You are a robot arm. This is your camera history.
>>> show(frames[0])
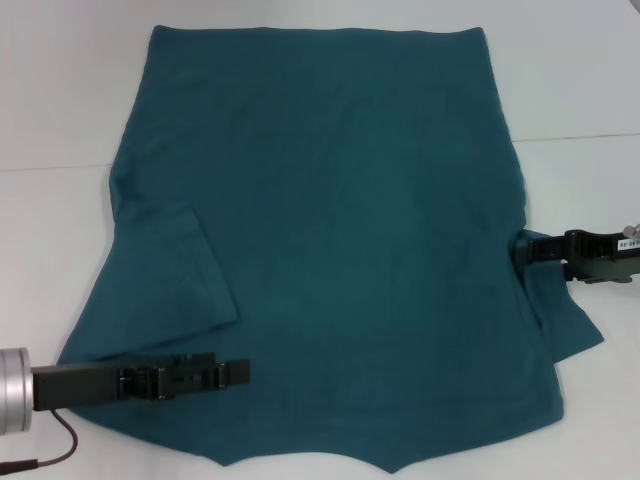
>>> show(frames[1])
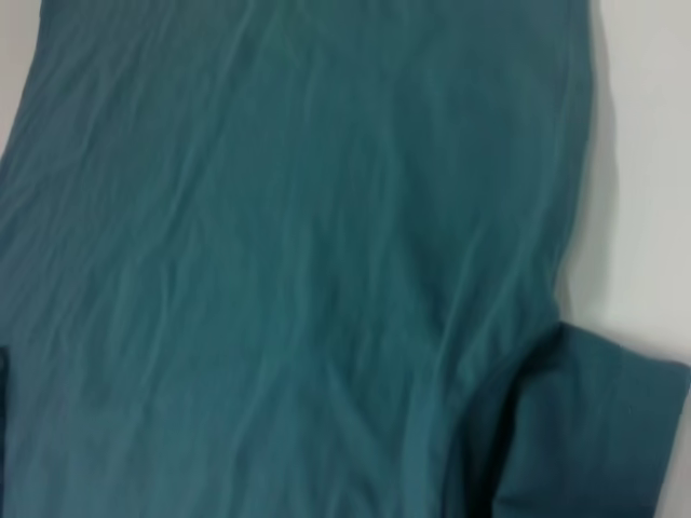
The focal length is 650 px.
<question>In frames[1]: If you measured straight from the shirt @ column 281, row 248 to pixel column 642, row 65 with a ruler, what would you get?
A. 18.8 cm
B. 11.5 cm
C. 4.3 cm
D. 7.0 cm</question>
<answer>A.</answer>
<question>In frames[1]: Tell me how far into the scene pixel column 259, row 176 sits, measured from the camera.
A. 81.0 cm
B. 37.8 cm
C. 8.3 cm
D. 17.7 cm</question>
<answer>B.</answer>
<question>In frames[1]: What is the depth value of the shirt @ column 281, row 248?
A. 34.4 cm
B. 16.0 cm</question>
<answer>A.</answer>
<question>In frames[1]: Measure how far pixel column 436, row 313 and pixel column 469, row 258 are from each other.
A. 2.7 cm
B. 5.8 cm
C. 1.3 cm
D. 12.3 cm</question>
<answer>A.</answer>
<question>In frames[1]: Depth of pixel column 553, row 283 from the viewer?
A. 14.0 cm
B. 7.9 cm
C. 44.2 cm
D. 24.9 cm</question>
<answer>D.</answer>
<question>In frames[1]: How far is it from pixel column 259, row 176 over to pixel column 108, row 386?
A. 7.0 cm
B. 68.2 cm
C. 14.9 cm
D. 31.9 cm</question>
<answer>C.</answer>
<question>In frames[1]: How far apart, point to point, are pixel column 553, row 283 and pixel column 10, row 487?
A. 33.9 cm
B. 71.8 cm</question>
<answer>A.</answer>
